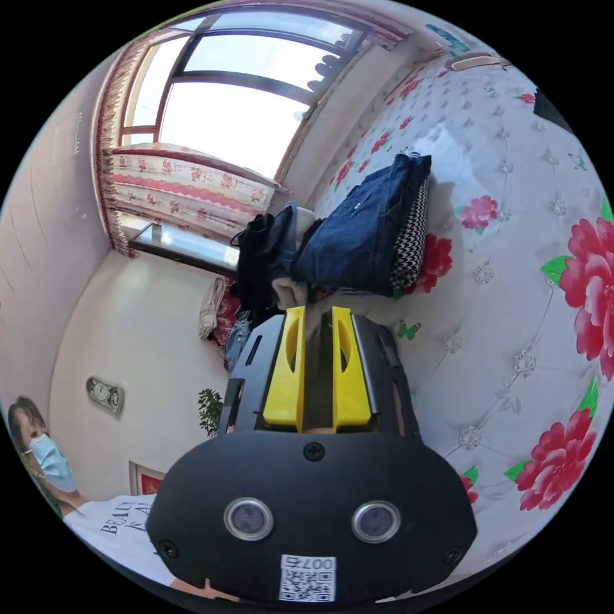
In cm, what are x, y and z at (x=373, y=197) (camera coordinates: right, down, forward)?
(13.6, -24.1, 31.2)

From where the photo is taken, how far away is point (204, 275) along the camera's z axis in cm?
233.1

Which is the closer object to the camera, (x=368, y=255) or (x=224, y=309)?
(x=368, y=255)

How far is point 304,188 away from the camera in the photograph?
1.537m

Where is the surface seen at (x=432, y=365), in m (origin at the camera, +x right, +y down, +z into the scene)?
(0.219, 0.090, 0.262)

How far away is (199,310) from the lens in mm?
2137

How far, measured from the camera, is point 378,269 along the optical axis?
0.921ft

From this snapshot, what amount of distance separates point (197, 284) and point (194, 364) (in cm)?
112.6

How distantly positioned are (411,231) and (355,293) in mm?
255

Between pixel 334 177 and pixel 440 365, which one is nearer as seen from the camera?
pixel 440 365

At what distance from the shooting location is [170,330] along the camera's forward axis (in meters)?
1.862

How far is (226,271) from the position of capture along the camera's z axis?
77.96 inches

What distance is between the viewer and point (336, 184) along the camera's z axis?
111.1 centimetres

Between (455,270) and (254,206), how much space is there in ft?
6.383

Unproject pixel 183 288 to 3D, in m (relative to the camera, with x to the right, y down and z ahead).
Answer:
(-1.730, -0.359, 2.143)

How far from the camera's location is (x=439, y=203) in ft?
1.032

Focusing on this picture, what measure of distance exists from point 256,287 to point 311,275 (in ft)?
0.907

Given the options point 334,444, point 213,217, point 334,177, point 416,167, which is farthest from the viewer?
point 213,217

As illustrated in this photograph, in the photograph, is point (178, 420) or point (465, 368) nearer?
point (465, 368)

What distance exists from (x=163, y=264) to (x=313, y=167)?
241.1 centimetres

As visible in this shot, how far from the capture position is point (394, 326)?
373 millimetres

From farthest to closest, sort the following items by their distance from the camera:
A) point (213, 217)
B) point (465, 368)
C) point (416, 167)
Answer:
point (213, 217), point (416, 167), point (465, 368)

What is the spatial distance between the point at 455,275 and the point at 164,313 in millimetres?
2685
